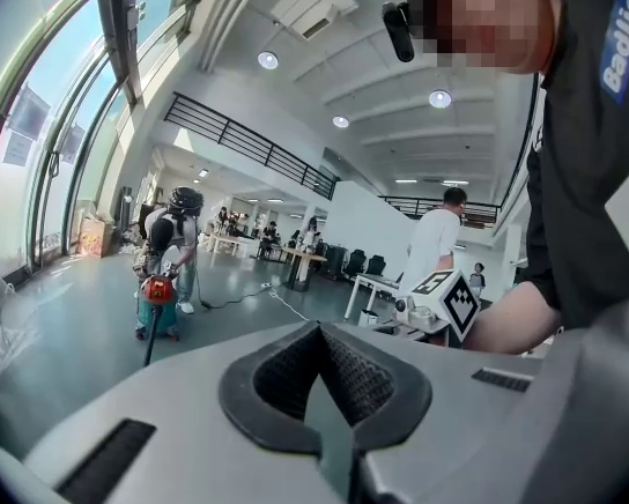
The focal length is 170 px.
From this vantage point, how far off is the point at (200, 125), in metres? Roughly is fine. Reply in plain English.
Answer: In camera coordinates, the point at (200, 125) has a depth of 3.41 metres.
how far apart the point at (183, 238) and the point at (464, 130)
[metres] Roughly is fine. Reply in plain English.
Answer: The distance from the point at (183, 238) to the point at (464, 130) is 8.16 metres.
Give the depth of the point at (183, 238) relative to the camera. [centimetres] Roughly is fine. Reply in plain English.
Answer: Looking through the camera, the point at (183, 238) is about 140 centimetres away.
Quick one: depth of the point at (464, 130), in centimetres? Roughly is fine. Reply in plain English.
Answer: The distance between the lens and the point at (464, 130) is 411 centimetres.
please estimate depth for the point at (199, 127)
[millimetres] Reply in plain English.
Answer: Looking through the camera, the point at (199, 127) is about 3453 millimetres away.
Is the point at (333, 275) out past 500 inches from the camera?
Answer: No
